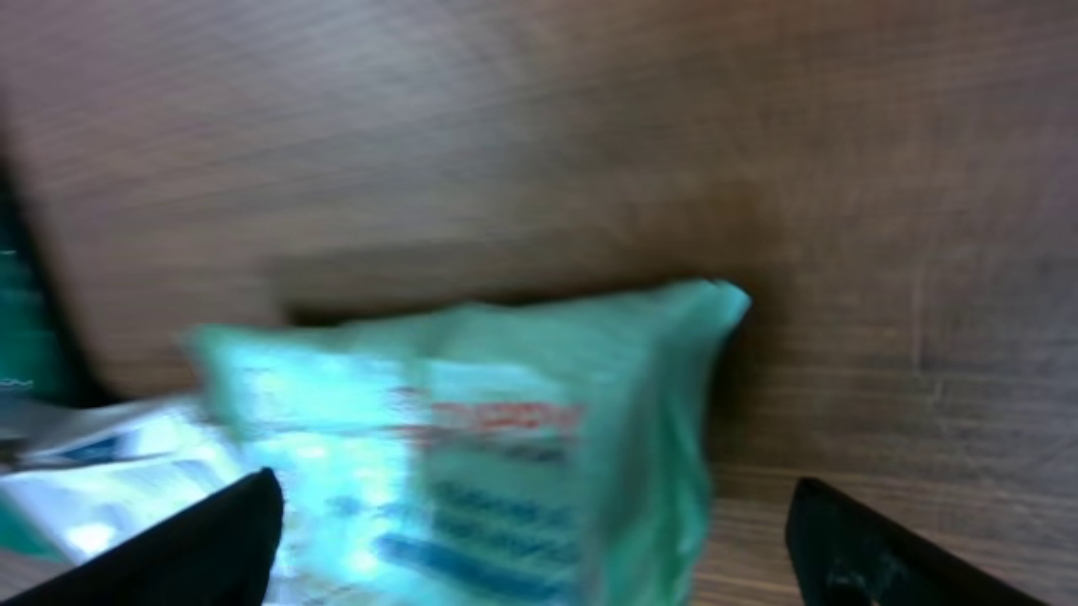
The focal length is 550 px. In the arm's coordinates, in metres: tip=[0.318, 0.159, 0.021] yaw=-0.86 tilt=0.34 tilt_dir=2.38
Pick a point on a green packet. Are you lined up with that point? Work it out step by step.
Green packet: at (474, 431)
Spot straight below the gripper: (541, 482)
Gap right in the image ≈ -0.014 m
Gap up in the image ≈ 0.005 m
Image right, in the arm's axes = (cos(yaw), sin(yaw)) = (cos(-0.86), sin(-0.86)) = (0.652, -0.758)
Image up, in the arm's axes = (-sin(yaw), cos(yaw)) = (0.758, 0.652)
Move = gap right × image right + gap up × image up = -0.014 × (0.652, -0.758) + 0.005 × (0.758, 0.652) = (-0.005, 0.014) m
New position = tip + move = (0.318, 0.159) + (-0.005, 0.014) = (0.313, 0.173) m
Distance to move = √((-0.005)² + 0.014²) = 0.015 m
Lined up (within 0.02 m)? 0.015 < 0.02, so yes
